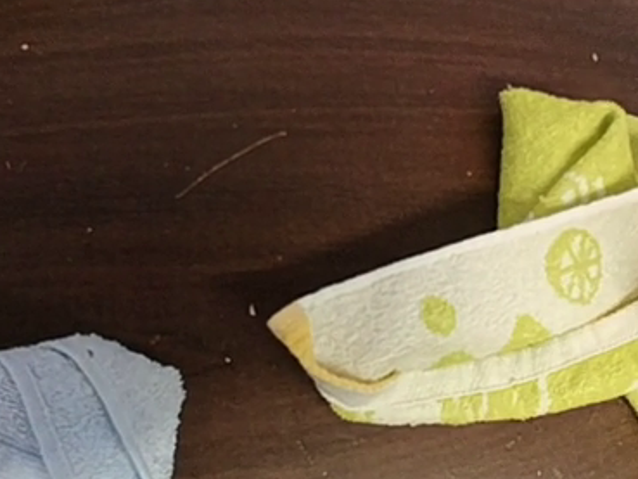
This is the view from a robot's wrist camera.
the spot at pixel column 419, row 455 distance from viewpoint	23 centimeters
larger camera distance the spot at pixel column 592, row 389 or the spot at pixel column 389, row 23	the spot at pixel column 389, row 23
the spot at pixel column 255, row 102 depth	25 centimeters
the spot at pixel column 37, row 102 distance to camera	22 centimeters
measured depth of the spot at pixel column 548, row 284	23 centimeters
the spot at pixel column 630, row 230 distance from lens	24 centimeters
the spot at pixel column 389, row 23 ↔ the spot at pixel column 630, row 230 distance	15 centimeters
